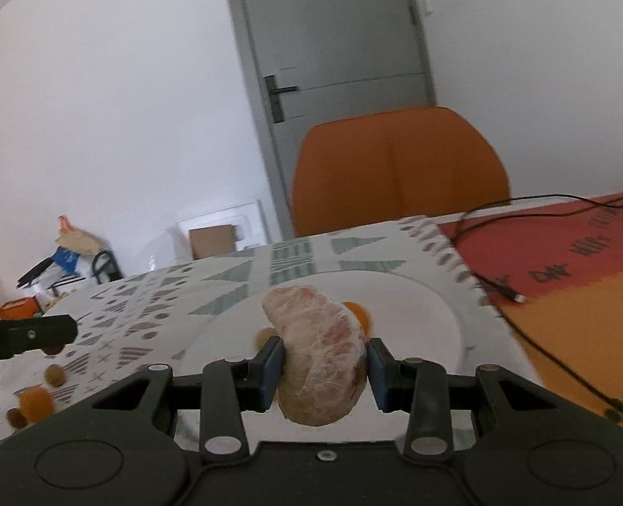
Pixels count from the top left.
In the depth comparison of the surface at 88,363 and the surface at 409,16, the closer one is the surface at 88,363.
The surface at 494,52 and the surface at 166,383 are one hundred twenty-seven centimetres apart.
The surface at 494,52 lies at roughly ninety-two centimetres from the camera.
